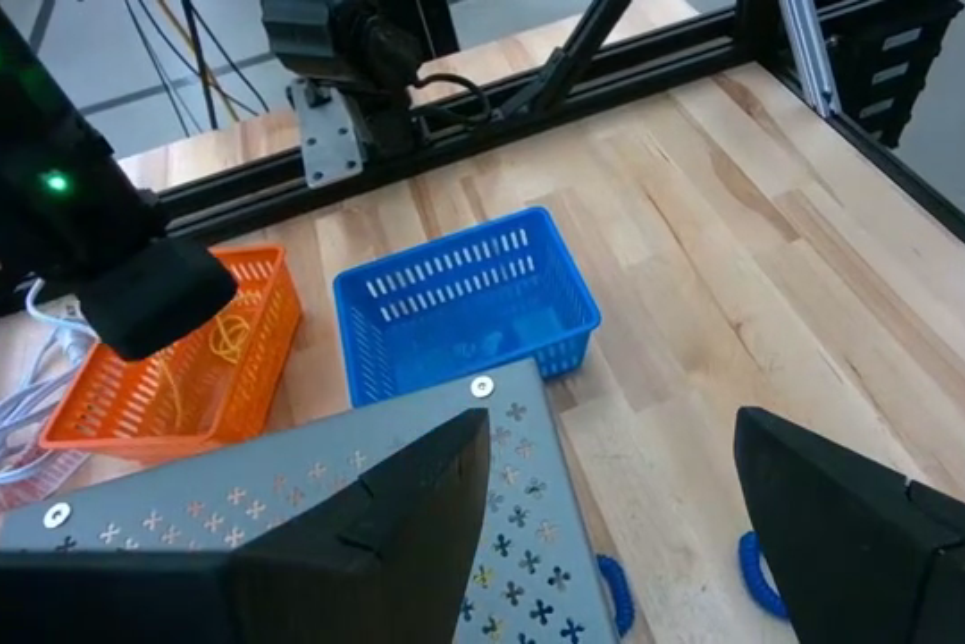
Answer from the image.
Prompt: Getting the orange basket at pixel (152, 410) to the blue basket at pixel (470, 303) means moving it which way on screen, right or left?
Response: right

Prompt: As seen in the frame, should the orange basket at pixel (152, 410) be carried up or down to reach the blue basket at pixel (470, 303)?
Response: up

